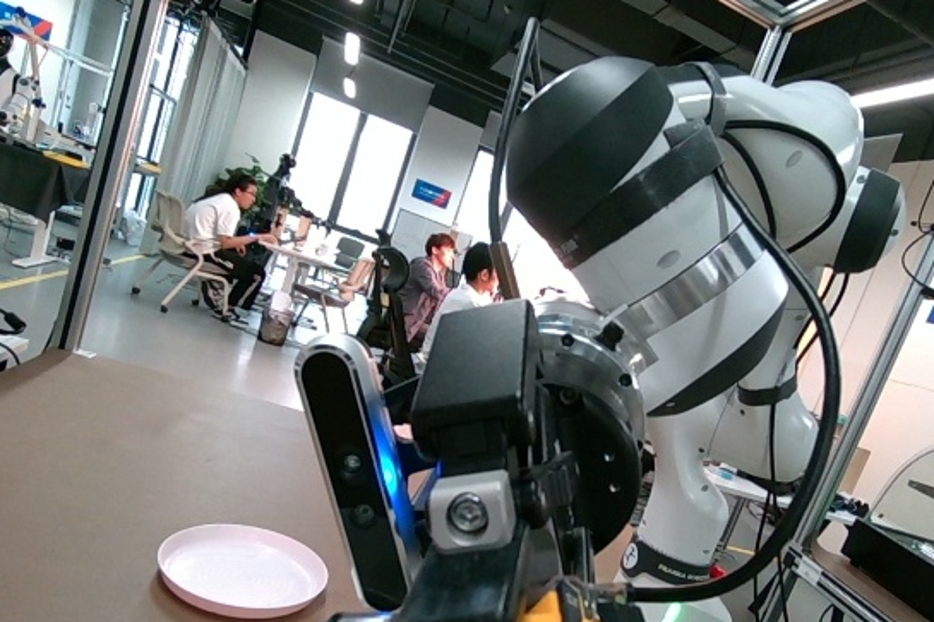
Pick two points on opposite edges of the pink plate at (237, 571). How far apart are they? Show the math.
Physical span: about 18.0 cm
Edge pixels: (160, 571), (326, 571)
Span in pixels = 326 - 160 = 166 px
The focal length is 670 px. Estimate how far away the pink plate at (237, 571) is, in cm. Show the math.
Distance = focal length * physical span / span in pixels = 670 * 18.0 / 166 = 72.7 cm
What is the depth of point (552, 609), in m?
0.13
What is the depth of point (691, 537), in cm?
90.0
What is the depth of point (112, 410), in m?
1.07
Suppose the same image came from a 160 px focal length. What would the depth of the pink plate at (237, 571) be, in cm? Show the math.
Distance = focal length * physical span / span in pixels = 160 * 18.0 / 166 = 17.3 cm
